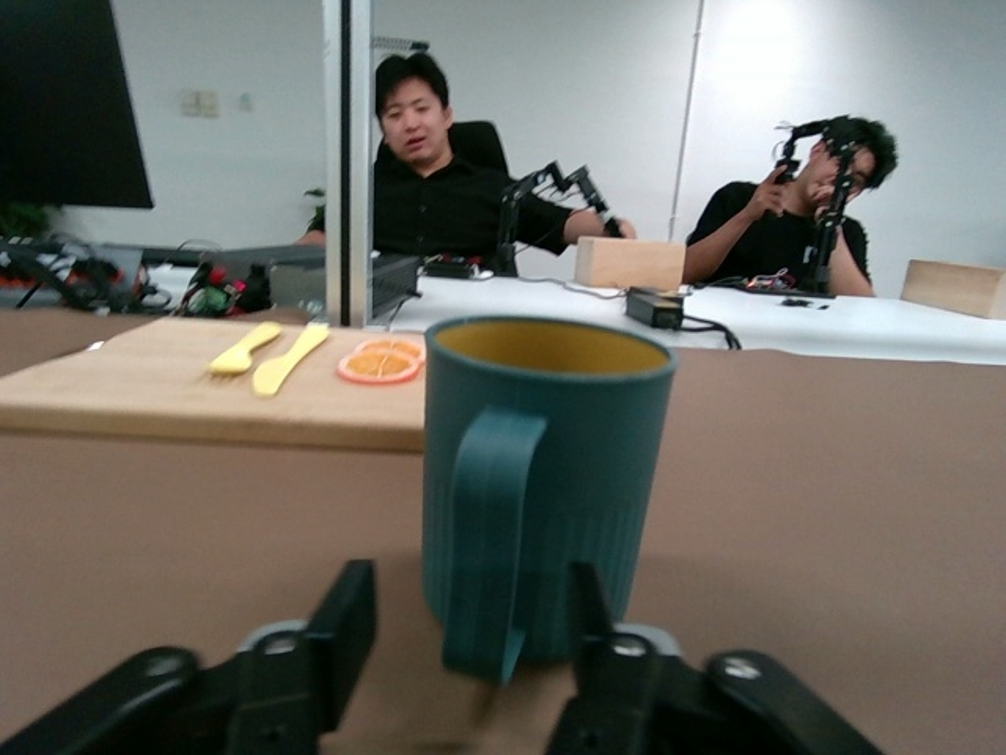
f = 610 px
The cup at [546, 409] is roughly three inches across.
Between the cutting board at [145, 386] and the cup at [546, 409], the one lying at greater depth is the cutting board.
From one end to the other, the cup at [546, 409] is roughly five inches.
